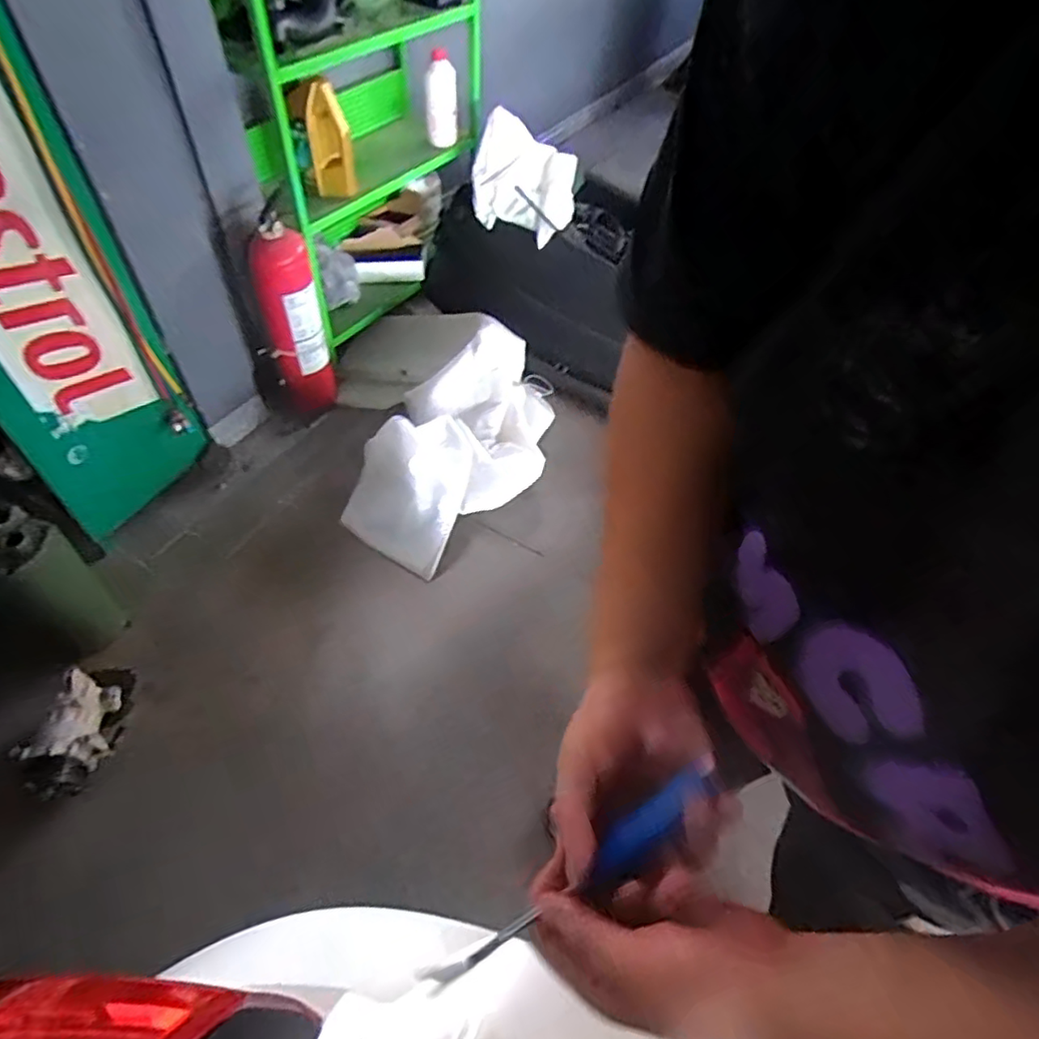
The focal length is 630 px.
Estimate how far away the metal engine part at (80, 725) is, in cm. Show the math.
Endpoints: (123, 668), (33, 794)
Physical size ≈ 30.9 cm
Apparent size = √((123 - 33)² + (794 - 668)²) = 155 px
Distance from the camera = focal length · physical size / apparent size = 630 · 30.9 / 155 = 125.6 cm
